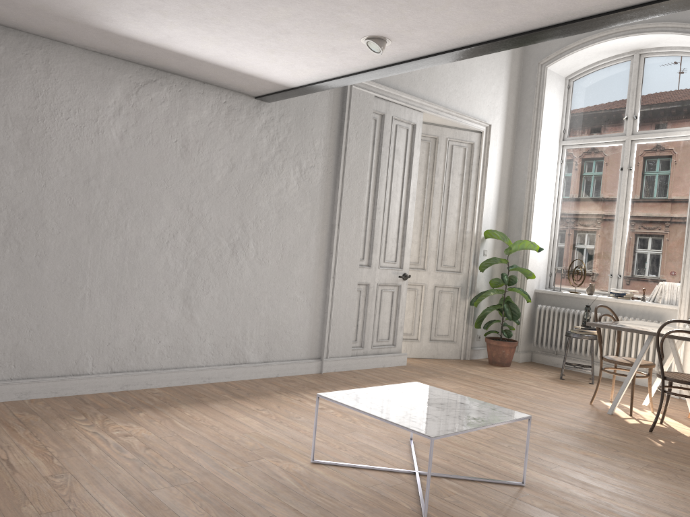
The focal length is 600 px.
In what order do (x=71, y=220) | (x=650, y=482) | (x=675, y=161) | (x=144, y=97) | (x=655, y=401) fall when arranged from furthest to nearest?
(x=675, y=161) > (x=655, y=401) > (x=144, y=97) > (x=71, y=220) > (x=650, y=482)

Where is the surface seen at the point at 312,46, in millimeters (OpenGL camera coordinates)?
(-204, 1353, -3726)

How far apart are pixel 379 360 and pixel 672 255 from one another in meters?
3.56

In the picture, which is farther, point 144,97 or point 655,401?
point 655,401

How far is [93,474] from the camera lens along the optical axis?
2.95m

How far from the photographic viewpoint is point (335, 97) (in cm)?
574

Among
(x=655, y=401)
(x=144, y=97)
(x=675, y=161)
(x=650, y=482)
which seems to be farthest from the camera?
(x=675, y=161)

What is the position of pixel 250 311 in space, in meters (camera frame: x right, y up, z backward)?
(-0.84, -0.42, -5.28)

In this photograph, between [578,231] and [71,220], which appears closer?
[71,220]

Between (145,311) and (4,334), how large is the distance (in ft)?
3.20

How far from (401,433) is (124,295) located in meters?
2.29

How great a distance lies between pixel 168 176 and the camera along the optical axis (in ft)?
15.4

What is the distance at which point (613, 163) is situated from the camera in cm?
733

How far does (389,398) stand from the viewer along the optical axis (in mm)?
3415

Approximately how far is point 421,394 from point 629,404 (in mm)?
3083

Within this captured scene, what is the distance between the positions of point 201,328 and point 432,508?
271 cm

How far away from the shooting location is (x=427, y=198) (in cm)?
716

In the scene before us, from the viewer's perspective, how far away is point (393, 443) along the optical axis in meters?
3.86

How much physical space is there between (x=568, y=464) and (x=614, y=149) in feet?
15.9

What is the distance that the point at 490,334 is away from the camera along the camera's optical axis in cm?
775

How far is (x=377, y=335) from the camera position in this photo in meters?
6.42

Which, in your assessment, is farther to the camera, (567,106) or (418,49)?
(567,106)

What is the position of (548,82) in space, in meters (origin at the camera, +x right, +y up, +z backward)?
(2.56, 2.29, -7.54)
